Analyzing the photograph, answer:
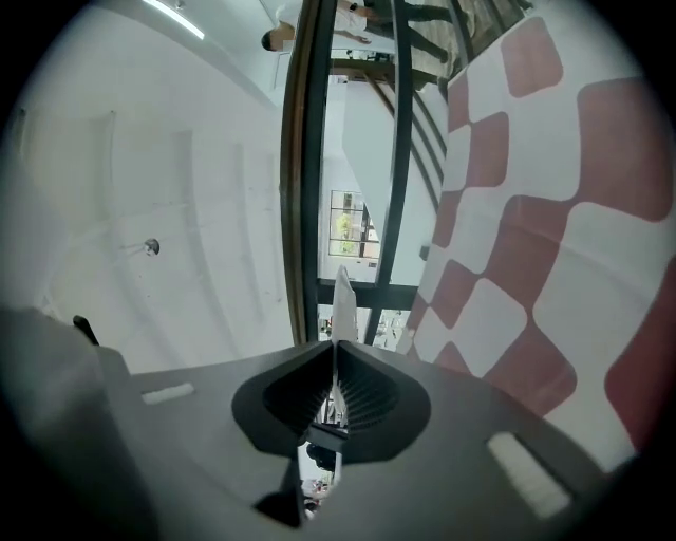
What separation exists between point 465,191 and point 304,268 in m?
0.34

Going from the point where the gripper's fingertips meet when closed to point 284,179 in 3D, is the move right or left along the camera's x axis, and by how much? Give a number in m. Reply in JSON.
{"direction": "left", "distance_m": 0.104}

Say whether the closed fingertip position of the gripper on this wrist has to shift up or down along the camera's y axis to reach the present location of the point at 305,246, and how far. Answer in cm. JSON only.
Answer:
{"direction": "up", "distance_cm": 9.9}

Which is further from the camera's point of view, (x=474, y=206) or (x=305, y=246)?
(x=305, y=246)

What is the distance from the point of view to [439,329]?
0.690ft

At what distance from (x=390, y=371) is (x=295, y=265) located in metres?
0.34

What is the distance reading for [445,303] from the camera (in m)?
0.21

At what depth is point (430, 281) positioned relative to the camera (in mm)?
253

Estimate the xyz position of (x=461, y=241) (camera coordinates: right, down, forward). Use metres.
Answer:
(0.161, -0.033, 0.180)

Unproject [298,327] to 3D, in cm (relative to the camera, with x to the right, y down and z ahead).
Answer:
(-12.1, 18.0, 45.4)

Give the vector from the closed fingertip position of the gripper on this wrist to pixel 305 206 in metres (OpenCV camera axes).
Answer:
(-0.063, -0.180, 0.214)

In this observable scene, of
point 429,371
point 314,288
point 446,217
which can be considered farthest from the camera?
point 314,288

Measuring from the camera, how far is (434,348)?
0.21m

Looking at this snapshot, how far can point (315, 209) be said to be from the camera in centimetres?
32.5

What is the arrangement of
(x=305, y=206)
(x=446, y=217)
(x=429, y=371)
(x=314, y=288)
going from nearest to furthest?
(x=429, y=371)
(x=446, y=217)
(x=305, y=206)
(x=314, y=288)

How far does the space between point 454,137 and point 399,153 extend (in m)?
0.13

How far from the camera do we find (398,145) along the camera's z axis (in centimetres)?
27.3

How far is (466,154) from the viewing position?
153 millimetres

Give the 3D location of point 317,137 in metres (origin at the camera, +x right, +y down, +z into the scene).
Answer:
(-0.043, -0.255, 0.265)

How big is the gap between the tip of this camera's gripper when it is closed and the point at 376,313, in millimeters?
355

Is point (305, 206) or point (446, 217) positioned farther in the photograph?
point (305, 206)

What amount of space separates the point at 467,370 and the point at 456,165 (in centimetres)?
27.0

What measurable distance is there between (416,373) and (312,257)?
1.085ft

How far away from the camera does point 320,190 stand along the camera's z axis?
317mm

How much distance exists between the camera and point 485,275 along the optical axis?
0.14 metres

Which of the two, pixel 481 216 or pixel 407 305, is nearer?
pixel 481 216

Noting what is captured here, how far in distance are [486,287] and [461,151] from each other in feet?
0.61
